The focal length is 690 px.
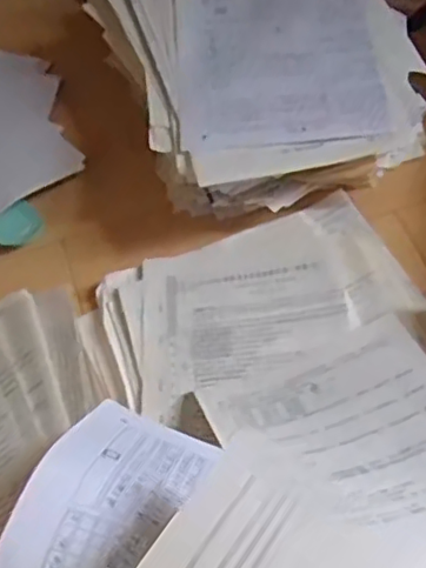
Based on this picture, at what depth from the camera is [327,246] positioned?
654mm

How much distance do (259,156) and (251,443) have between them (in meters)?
0.26

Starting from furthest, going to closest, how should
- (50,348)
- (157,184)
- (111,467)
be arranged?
(157,184), (50,348), (111,467)

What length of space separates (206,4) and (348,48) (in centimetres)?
16.3

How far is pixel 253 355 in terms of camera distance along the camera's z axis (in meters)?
0.61

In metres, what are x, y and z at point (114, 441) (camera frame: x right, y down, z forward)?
(-0.063, 0.102, 0.445)

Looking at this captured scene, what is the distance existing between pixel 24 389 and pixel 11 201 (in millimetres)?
248

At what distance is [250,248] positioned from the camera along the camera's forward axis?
0.67 metres

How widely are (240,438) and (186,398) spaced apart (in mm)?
88

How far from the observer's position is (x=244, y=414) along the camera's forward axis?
554 mm

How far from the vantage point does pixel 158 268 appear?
661 millimetres

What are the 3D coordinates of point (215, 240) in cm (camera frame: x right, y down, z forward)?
(0.3, -4.3, 69.0)

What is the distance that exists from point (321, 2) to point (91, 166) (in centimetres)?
29.6

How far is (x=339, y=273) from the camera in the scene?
2.114ft

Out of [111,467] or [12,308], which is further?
[12,308]

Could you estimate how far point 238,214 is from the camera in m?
0.70

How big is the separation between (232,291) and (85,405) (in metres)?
0.18

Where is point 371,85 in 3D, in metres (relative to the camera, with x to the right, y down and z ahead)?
(0.150, -0.187, 0.651)

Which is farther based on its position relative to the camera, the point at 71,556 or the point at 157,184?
the point at 157,184

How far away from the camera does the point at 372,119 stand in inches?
24.44

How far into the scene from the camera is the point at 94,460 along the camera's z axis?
41.7 cm

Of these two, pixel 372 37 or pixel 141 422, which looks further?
pixel 372 37

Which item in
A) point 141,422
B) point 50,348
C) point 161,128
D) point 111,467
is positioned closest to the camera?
point 111,467
